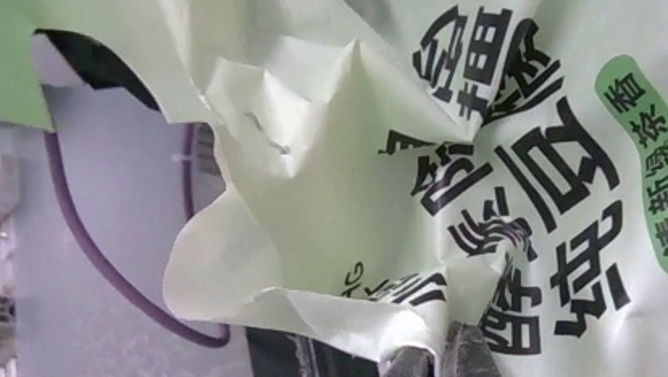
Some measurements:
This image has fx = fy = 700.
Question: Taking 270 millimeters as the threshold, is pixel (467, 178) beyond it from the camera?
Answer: no

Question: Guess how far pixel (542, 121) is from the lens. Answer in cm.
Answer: roughly 16.0 centimeters

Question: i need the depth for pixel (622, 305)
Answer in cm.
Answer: roughly 13.6 centimeters

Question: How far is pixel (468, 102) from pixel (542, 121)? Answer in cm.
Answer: roughly 2.0 centimeters

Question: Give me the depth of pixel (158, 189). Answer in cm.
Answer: roughly 61.6 centimeters

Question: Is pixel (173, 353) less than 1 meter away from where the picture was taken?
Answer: yes

